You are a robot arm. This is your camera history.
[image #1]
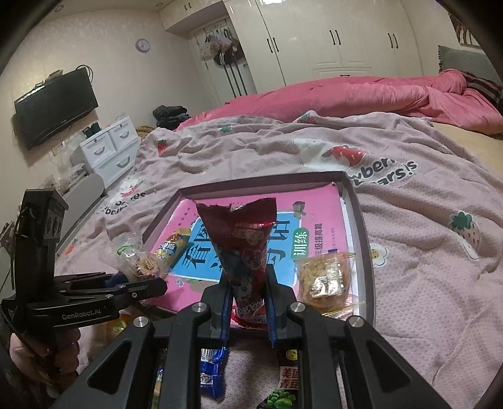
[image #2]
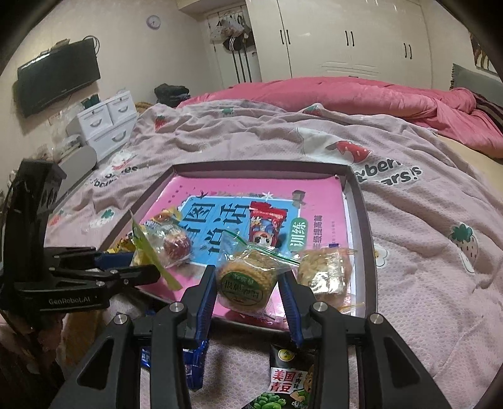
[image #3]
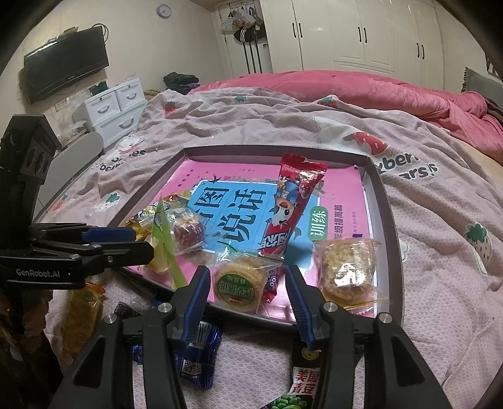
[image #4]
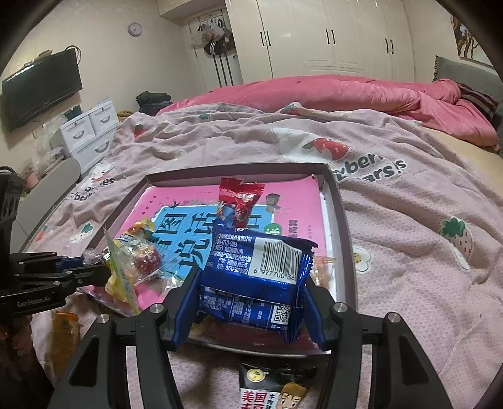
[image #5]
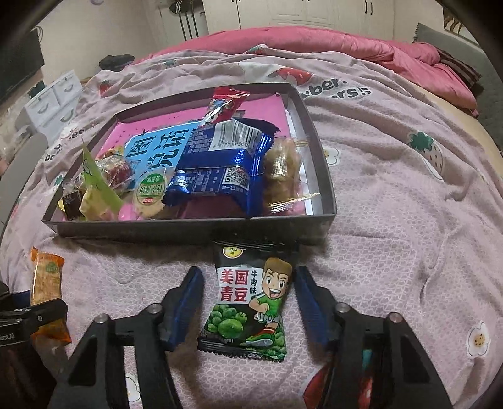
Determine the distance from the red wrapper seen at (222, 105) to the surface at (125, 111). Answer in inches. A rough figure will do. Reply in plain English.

They're about 9 inches apart.

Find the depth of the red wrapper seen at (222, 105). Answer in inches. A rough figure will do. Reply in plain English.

Close to 6 inches.

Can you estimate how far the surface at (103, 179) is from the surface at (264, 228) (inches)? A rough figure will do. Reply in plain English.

About 6 inches.

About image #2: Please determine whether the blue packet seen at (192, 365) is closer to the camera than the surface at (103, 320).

yes

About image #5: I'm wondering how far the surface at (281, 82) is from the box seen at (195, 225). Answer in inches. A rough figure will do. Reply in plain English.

9 inches or so.

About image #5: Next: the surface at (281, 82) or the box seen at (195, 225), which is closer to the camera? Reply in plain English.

The box seen at (195, 225) sits closer.

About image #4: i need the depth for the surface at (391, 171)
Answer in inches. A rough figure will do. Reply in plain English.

Roughly 8 inches.

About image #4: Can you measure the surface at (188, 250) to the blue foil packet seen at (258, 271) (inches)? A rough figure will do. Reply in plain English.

Straight line: 5 inches.

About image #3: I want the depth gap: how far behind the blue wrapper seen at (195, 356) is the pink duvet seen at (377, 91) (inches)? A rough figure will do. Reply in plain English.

Depth difference is 13 inches.

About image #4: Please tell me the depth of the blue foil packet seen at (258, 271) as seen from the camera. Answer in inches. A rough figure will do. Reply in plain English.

It's 4 inches away.

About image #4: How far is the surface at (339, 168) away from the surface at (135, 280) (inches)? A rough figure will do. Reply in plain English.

12 inches

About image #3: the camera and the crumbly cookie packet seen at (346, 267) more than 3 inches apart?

yes

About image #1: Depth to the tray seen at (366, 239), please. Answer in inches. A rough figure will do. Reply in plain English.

The depth is 6 inches.

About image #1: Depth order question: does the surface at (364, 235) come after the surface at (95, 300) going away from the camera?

yes

